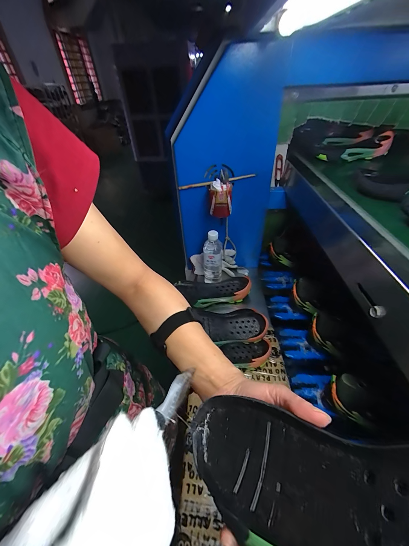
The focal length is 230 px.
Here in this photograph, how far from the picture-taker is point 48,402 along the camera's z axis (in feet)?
0.54

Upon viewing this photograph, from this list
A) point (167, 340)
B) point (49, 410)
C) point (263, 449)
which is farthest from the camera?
point (167, 340)

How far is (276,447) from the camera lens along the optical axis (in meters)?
0.19

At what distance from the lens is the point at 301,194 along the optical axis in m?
0.56

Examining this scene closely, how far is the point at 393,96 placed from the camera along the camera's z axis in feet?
1.83

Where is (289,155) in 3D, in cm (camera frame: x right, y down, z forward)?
(26.4, -36.6, 70.2)

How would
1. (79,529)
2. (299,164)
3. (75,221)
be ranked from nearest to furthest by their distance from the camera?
1. (79,529)
2. (75,221)
3. (299,164)

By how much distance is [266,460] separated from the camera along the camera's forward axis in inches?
7.52

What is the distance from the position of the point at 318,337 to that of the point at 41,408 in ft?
2.07

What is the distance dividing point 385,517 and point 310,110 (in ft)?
2.48

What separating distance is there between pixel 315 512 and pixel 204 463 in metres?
0.10

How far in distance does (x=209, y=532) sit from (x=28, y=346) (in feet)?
1.51

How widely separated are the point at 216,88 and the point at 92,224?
68.4 cm

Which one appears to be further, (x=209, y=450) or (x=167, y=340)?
(x=167, y=340)

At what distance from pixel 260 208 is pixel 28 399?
2.494 ft

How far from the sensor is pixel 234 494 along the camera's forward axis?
18.3cm

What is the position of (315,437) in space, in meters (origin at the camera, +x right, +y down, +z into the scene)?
(0.083, 0.123, 0.169)

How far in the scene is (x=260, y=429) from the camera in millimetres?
208

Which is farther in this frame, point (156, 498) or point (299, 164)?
point (299, 164)

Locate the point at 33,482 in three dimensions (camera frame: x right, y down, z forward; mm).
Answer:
(-140, 170, 184)

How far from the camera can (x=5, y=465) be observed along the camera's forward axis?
0.463 ft

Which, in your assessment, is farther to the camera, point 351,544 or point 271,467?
point 271,467

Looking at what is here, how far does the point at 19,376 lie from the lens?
144 mm
